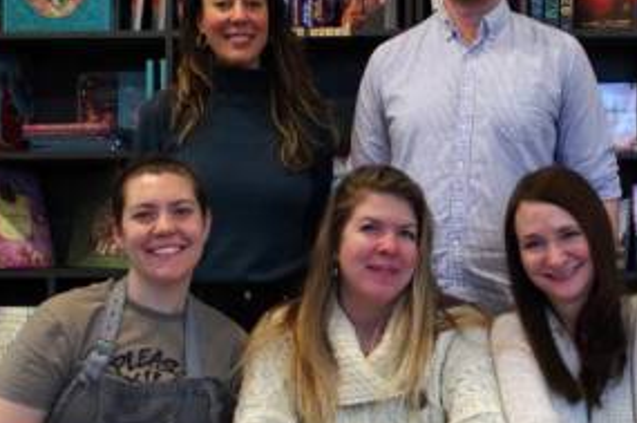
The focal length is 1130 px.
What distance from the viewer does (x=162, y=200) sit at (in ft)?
6.36

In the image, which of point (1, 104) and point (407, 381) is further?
point (1, 104)

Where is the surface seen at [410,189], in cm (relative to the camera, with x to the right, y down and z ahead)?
(15, -4, 188)

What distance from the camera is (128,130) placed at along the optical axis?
3413mm

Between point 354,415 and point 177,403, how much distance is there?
12.3 inches

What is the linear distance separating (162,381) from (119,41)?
5.50 ft

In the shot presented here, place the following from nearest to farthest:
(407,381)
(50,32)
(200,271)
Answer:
(407,381)
(200,271)
(50,32)

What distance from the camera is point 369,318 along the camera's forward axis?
1.87 metres

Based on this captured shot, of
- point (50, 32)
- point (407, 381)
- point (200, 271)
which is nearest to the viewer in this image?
point (407, 381)

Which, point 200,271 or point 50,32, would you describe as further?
point 50,32

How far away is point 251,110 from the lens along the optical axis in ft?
8.13

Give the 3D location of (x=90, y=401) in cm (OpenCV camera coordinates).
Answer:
(-38, 32, 190)

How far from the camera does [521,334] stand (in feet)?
6.03

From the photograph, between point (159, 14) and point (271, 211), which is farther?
point (159, 14)

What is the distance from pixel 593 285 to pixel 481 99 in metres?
0.72

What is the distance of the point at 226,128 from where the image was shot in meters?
2.45

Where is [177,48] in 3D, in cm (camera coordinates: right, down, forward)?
(-40, -47, 331)

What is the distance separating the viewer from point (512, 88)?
2451 millimetres

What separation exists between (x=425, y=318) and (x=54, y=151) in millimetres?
1786

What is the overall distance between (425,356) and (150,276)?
1.63 ft

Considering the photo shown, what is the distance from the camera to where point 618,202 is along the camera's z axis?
8.57 ft

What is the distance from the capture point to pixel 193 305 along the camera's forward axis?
1997 mm

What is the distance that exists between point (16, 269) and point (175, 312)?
4.87 feet
